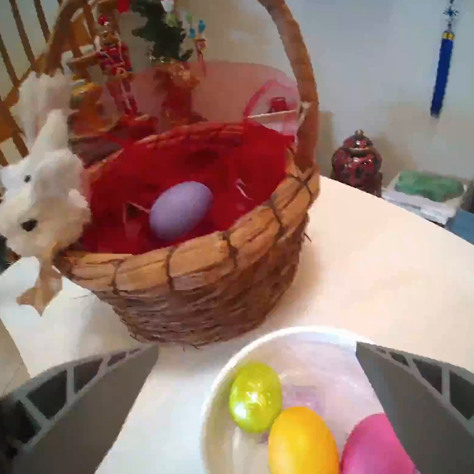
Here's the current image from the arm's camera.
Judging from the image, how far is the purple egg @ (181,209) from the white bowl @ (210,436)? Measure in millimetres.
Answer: ~152 millimetres
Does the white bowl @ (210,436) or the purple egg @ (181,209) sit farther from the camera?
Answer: My answer is the purple egg.
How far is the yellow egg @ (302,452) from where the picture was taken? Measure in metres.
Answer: Somewhere near 0.151 metres.
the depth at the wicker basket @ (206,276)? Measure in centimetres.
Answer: Roughly 18.1 centimetres from the viewpoint.
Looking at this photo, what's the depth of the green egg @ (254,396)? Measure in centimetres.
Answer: That's 17.9 centimetres.
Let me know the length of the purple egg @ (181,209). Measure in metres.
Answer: Best guess, 0.053 metres.
